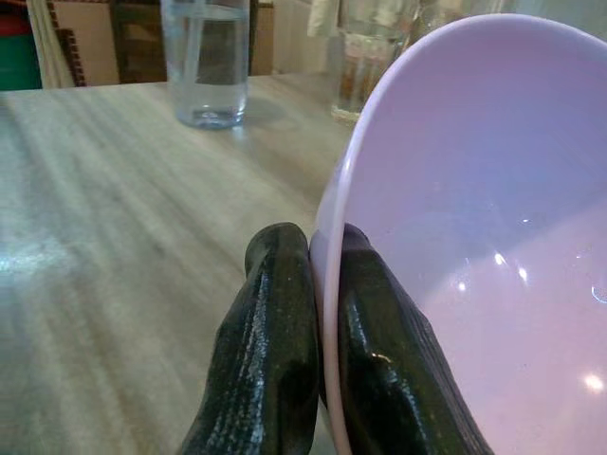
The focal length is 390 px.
Query: Any idea how far the spot at pixel <303, 319> is from the bowl @ <474, 238>? Answer in a sentence.
Result: As the crow flies, the spot at pixel <303, 319> to the bowl @ <474, 238> is 4 in.
Query: Which is nearer to the camera, would you say: the bowl @ <474, 238> or the spot at pixel <87, 257>? Answer in a sentence.
Result: Of the bowl @ <474, 238> and the spot at pixel <87, 257>, the shallower in depth is the bowl @ <474, 238>.
Query: Determine whether the spot at pixel <179, 161> is positioned farther from the camera than the spot at pixel <86, 304>. Yes or no?
Result: Yes
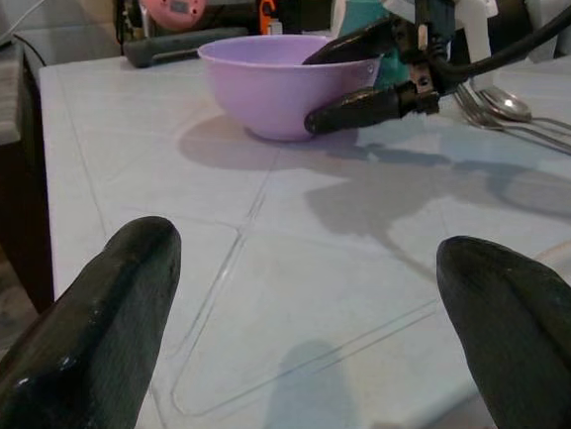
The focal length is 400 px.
Query: Any idea how far the spoon @ <506, 103> is from the fork @ <476, 109>? Answer in a sentence.
Result: As the crow flies, the spoon @ <506, 103> to the fork @ <476, 109> is 1 in.
Query: Which is nearer to the camera, would you say: the spot at pixel <330, 217> or the spoon @ <506, 103>? Answer in a sentence.
Result: Of the spot at pixel <330, 217> and the spoon @ <506, 103>, the shallower in depth is the spot at pixel <330, 217>.
Query: Determine whether the fork @ <476, 109> is positioned farther from the camera than the spot at pixel <45, 48>. Yes or no?
Result: No
